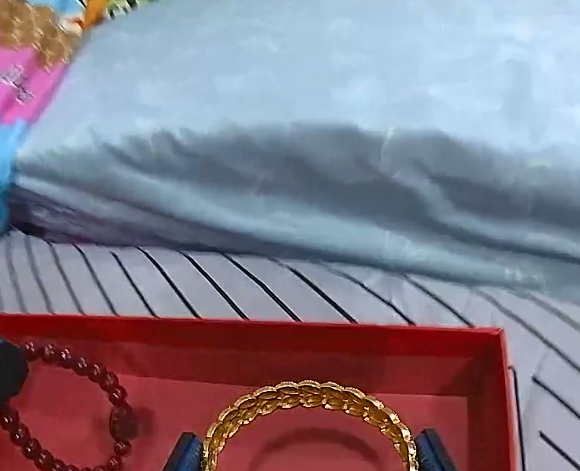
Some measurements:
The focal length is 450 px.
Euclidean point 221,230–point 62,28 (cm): 46.6
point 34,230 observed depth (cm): 43.2
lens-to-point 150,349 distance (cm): 19.3
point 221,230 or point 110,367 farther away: point 221,230
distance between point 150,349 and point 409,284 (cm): 12.8
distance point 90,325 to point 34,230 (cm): 31.3
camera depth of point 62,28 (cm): 55.2
